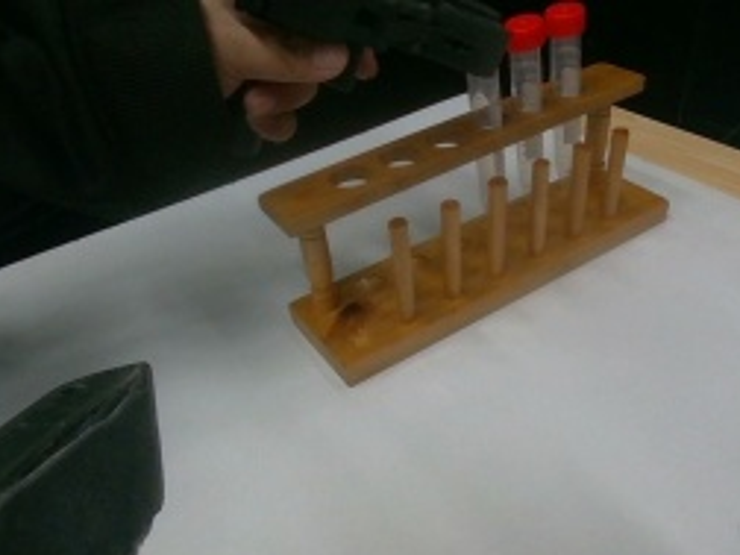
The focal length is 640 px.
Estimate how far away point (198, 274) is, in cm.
42.1
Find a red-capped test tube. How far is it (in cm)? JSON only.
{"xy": [524, 63], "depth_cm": 33.6}
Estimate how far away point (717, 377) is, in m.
0.31
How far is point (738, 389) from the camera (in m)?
0.30
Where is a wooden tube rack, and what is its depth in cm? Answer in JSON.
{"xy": [371, 315], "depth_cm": 34.7}
